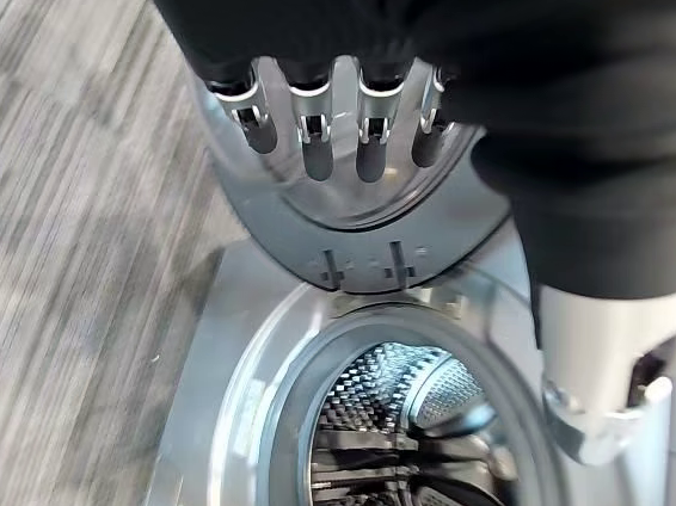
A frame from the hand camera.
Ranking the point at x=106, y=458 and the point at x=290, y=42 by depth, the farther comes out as the point at x=106, y=458.
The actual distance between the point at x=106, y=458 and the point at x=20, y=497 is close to 111mm.
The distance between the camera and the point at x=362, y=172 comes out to 189mm.
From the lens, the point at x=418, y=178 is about 342mm away.
